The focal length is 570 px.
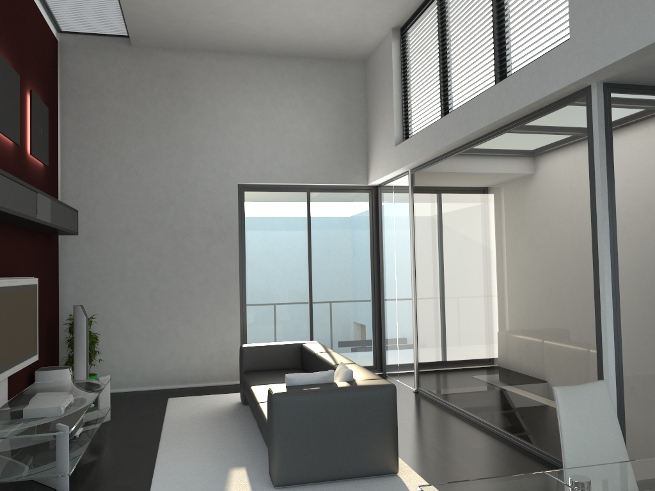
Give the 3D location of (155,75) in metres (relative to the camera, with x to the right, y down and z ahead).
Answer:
(-2.29, -2.26, 7.52)

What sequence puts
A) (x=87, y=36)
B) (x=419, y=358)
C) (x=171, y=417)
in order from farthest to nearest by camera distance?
(x=87, y=36) → (x=419, y=358) → (x=171, y=417)

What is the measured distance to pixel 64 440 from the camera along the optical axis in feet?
12.9

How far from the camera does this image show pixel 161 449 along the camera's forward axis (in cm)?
480

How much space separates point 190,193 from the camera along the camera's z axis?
7558 mm

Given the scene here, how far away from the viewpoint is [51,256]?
678 centimetres

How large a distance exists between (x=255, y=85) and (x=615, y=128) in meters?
5.19

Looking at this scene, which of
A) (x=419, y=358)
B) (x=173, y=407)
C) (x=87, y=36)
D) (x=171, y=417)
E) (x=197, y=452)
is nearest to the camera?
(x=197, y=452)

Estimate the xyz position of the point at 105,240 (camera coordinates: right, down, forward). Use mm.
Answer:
(-2846, -70, 7283)

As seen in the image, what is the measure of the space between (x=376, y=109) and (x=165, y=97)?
2830 mm

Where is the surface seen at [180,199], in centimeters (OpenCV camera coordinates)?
(-195, -62, 752)

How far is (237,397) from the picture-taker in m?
6.70

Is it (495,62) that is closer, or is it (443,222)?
(495,62)

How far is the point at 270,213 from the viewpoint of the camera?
25.9 feet

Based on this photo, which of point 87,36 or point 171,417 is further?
point 87,36

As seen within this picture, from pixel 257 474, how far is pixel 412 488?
3.73 feet

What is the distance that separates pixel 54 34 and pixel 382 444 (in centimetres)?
634

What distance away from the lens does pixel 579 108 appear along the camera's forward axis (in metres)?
3.93

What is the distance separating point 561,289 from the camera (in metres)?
4.14

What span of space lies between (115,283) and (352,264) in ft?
10.5

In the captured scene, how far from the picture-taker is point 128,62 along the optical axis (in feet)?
24.4

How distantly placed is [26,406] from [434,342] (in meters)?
4.04

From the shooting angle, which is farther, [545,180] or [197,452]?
[197,452]
